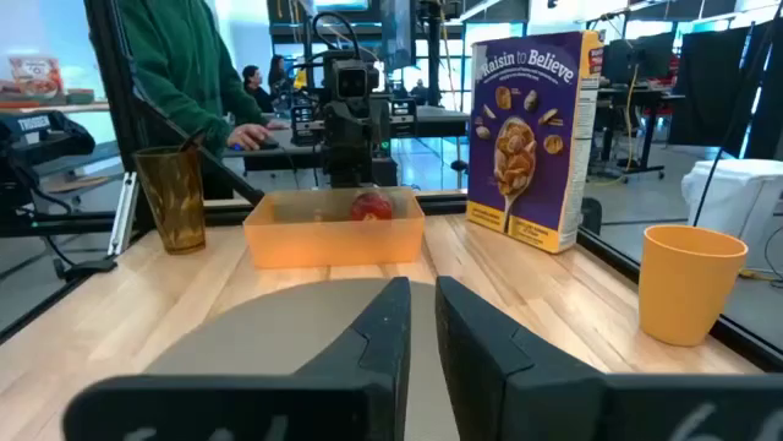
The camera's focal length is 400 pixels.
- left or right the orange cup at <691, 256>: right
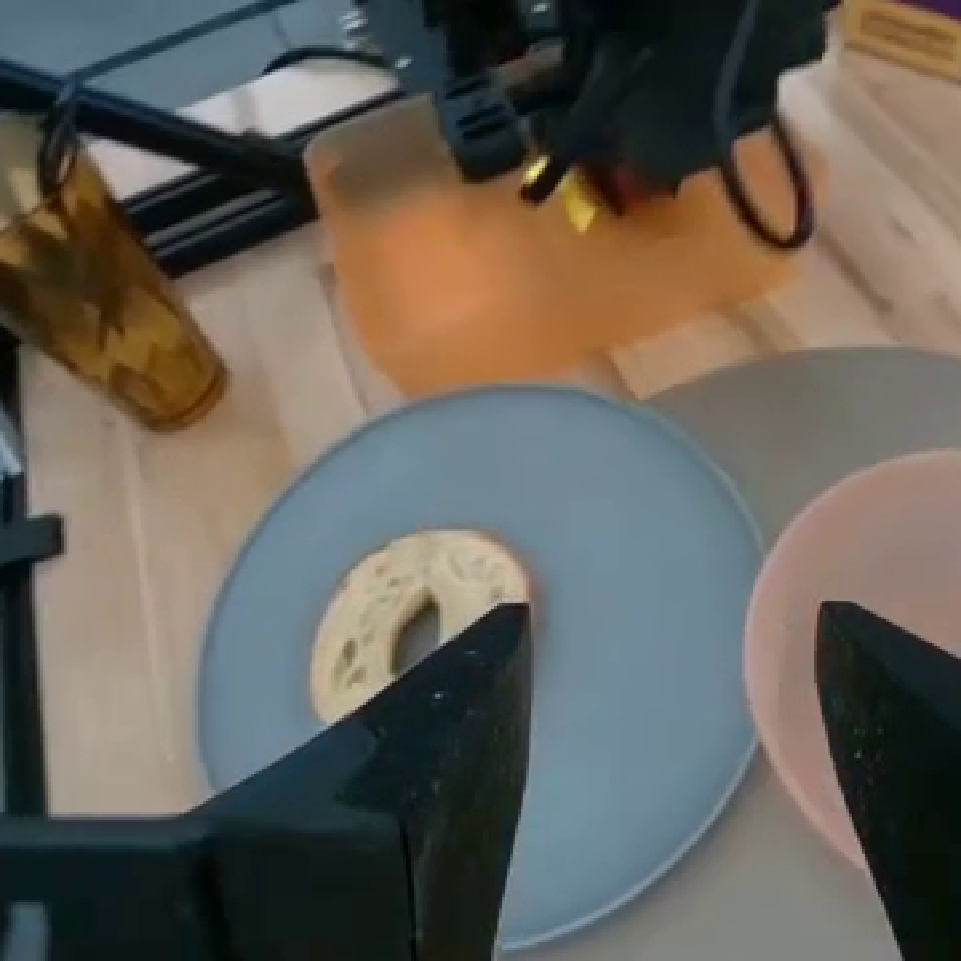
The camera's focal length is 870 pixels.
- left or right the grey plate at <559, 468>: left
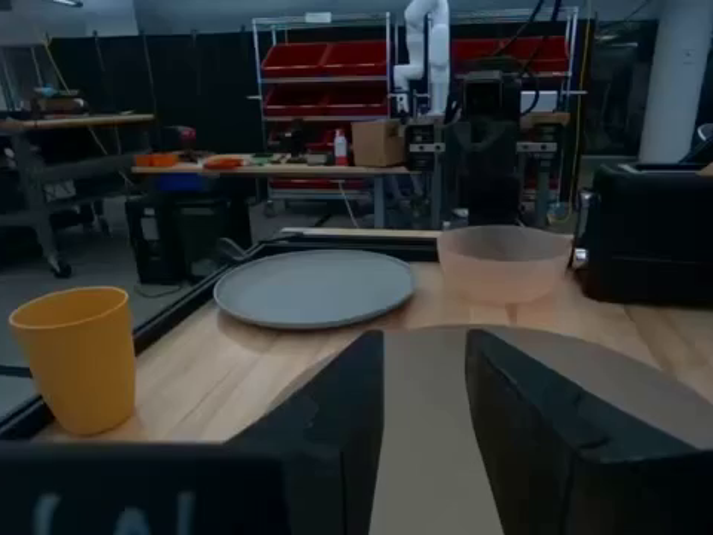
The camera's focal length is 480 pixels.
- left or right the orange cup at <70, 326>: left
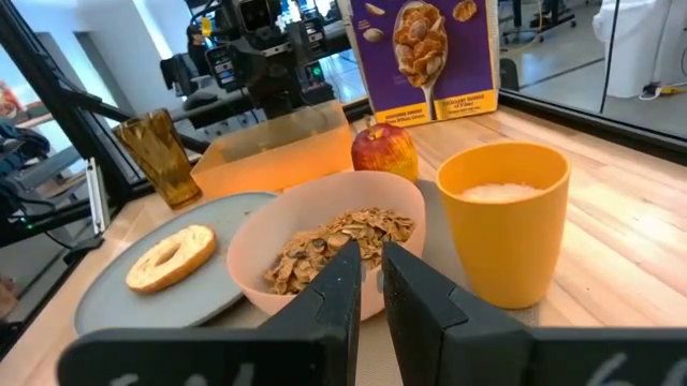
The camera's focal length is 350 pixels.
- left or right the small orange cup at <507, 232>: right
